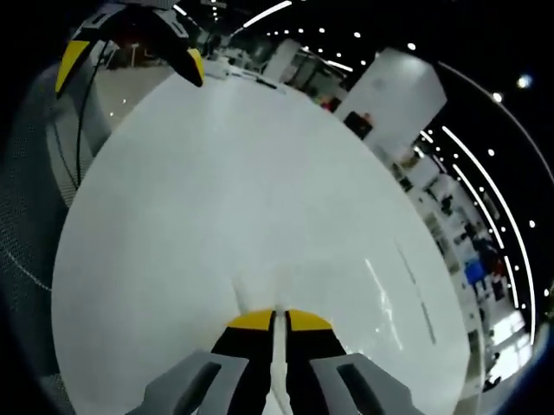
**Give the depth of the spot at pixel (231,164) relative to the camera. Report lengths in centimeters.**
25.2 cm.

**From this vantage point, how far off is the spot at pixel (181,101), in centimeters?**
31.0 cm.

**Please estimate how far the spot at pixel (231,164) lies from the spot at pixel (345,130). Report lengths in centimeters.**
110.4 cm.

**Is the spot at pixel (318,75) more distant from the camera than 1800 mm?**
Yes.

